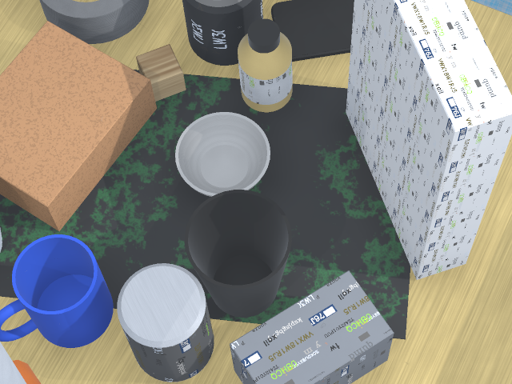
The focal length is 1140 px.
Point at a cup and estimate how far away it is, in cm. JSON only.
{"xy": [239, 250], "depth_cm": 106.4}
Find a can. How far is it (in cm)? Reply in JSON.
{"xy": [166, 322], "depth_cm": 93.5}
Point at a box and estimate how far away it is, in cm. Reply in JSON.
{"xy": [316, 339], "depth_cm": 95.6}
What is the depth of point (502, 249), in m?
1.072
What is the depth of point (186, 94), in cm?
115.4
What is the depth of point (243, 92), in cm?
113.3
